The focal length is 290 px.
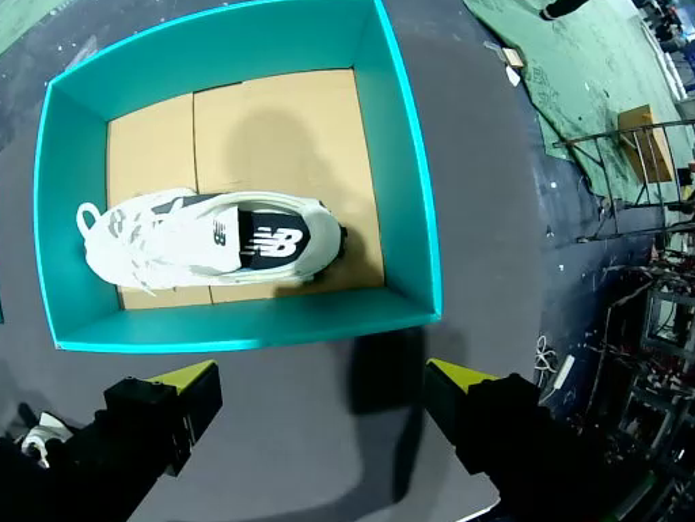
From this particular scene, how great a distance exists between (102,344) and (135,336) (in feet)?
0.11

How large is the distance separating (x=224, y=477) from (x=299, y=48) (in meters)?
0.62

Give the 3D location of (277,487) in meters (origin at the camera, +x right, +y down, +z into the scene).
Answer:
(-0.104, 0.371, 0.354)

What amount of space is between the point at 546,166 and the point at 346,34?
1.53 m

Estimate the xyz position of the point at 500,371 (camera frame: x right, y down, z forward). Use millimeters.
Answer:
(252, 176, 396)

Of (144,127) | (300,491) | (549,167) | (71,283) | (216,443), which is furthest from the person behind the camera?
(549,167)

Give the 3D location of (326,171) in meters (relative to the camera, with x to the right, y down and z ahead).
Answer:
(-0.023, -0.104, 0.326)

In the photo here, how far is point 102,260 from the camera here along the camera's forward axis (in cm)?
22.3

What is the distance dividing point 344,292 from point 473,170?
0.803ft

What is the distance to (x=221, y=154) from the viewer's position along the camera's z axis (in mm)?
305

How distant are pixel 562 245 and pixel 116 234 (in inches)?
71.84

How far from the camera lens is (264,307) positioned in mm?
286

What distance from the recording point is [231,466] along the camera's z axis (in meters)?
0.34

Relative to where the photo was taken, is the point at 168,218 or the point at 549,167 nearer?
the point at 168,218

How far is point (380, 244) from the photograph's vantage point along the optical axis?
0.34 m

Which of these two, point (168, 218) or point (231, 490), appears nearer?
point (168, 218)

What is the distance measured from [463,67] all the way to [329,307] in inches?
16.13

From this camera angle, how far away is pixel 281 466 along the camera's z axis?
13.86 inches

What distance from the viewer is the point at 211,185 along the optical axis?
0.31 m

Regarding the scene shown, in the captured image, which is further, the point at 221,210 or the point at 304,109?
the point at 304,109

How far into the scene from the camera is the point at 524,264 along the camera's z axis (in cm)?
38.7

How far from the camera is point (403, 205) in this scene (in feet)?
0.81

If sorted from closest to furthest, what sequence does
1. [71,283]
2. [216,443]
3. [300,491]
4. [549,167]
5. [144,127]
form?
[71,283], [144,127], [216,443], [300,491], [549,167]
